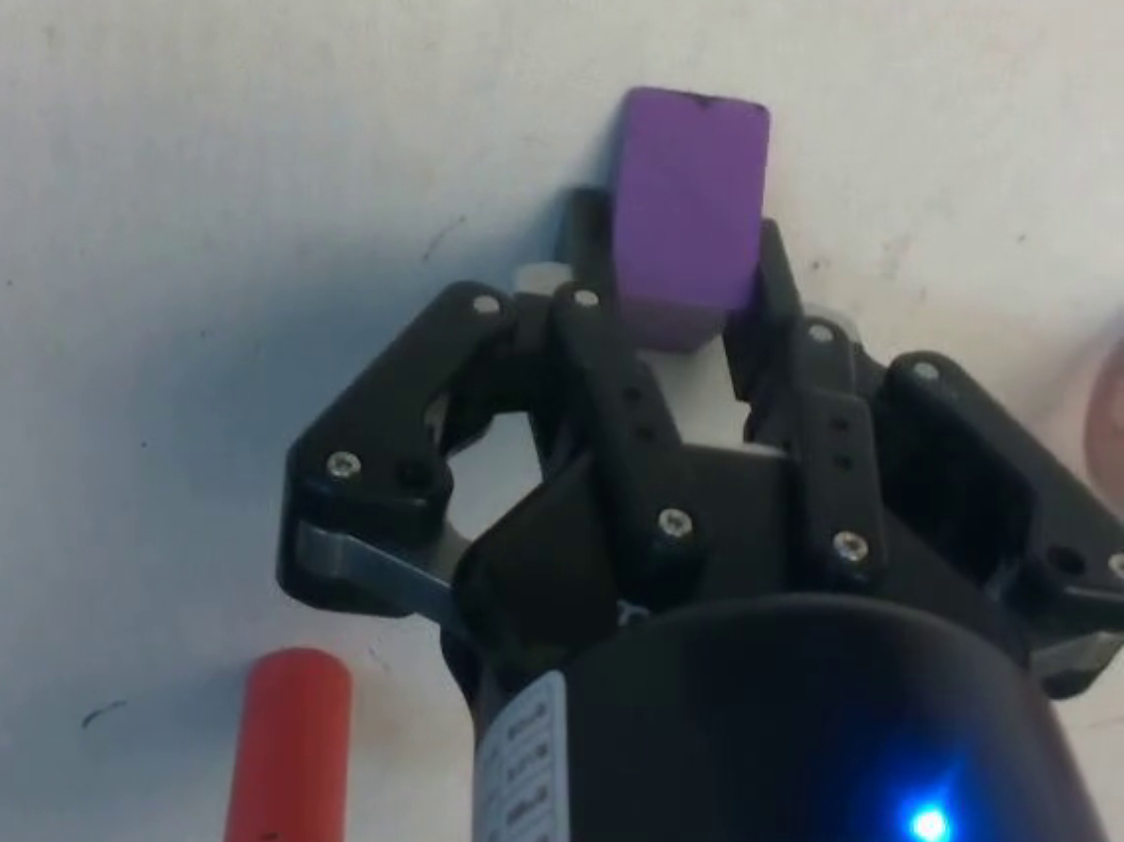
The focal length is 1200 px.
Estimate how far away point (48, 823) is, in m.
0.360
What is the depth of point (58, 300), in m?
0.253
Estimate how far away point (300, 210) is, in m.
0.244
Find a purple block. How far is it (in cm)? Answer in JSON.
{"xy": [690, 218], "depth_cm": 23.9}
